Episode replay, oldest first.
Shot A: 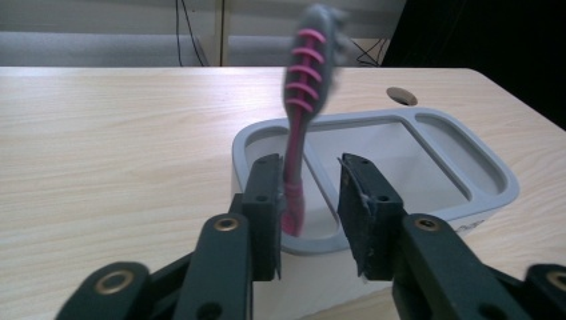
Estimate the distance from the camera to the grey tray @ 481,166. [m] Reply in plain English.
It's about 0.173 m away.
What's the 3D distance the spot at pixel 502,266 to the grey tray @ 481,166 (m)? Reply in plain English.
They're about 0.146 m apart.
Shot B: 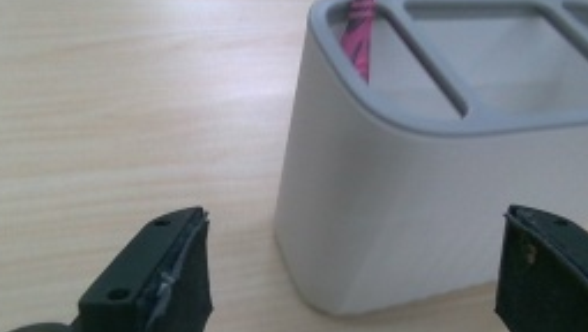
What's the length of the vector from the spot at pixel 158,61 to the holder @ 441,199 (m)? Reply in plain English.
Approximately 0.229 m.
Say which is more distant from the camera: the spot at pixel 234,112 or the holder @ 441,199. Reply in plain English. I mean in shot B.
The spot at pixel 234,112 lies farther out.
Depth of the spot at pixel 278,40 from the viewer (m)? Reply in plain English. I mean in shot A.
The camera is 1.598 m from the spot at pixel 278,40.
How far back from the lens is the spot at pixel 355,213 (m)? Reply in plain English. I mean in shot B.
Maybe 0.167 m.
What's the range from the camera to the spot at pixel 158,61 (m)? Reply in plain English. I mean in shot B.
The camera is 0.330 m from the spot at pixel 158,61.
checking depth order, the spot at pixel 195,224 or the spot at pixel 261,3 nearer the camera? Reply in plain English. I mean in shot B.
The spot at pixel 195,224, it seems.
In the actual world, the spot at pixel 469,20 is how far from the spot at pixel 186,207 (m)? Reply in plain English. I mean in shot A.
roughly 1.442 m
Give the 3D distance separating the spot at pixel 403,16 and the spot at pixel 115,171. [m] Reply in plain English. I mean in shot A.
I get 1.642 m.
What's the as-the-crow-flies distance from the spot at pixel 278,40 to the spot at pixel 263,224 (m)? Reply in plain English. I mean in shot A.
Close to 1.667 m.
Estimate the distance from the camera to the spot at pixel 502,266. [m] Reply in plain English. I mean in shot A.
0.256 m, roughly.
